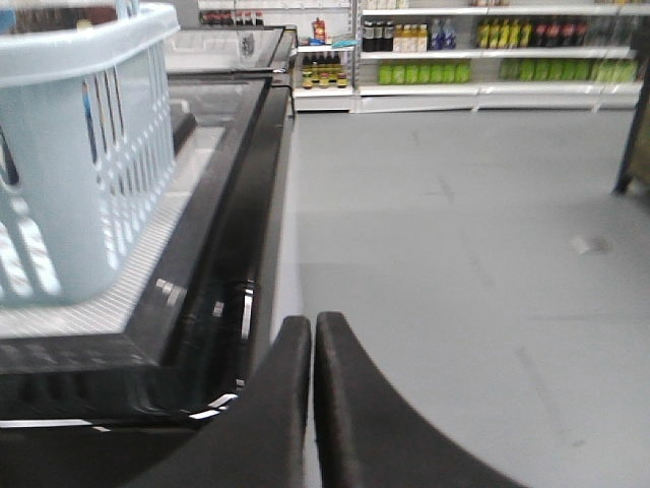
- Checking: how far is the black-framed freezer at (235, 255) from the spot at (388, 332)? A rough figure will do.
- I'd say 1.2 m.
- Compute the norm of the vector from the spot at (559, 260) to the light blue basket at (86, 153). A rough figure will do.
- Best guess: 1.9 m.
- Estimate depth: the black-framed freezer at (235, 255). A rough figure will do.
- 0.4 m, roughly.
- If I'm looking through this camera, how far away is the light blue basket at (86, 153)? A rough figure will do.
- The camera is 0.3 m from the light blue basket at (86, 153).
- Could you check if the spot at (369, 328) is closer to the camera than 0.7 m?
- no
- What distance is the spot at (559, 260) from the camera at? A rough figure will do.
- Depth: 1.9 m.
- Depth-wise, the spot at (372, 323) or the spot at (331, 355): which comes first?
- Looks like the spot at (331, 355).
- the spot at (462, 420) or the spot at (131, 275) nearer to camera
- The spot at (131, 275) is closer to the camera.
